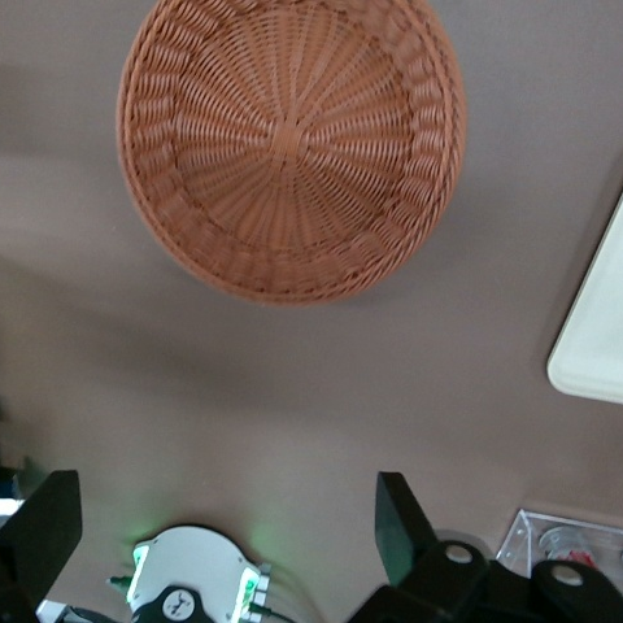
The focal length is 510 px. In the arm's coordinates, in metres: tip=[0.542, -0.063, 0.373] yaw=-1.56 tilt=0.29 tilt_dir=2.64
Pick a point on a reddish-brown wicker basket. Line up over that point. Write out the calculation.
Reddish-brown wicker basket: at (292, 142)
Going straight down, the gripper lands at: (308, 221)
Offset right in the image ≈ -0.016 m
Offset up in the image ≈ 0.073 m
Image right, in the arm's axes = (cos(yaw), sin(yaw)) = (cos(-1.56), sin(-1.56)) = (0.011, -1.000)
Image up, in the arm's axes = (-sin(yaw), cos(yaw)) = (1.000, 0.011)
Move = offset right × image right + offset up × image up = -0.016 × (0.011, -1.000) + 0.073 × (1.000, 0.011) = (0.073, 0.017) m
Target = tip + move = (0.542, -0.063) + (0.073, 0.017) = (0.615, -0.046) m
Distance to move = √(0.073² + 0.017²) = 0.075 m
Lined up already (within 0.02 m)? 0.075 ≥ 0.02, so no
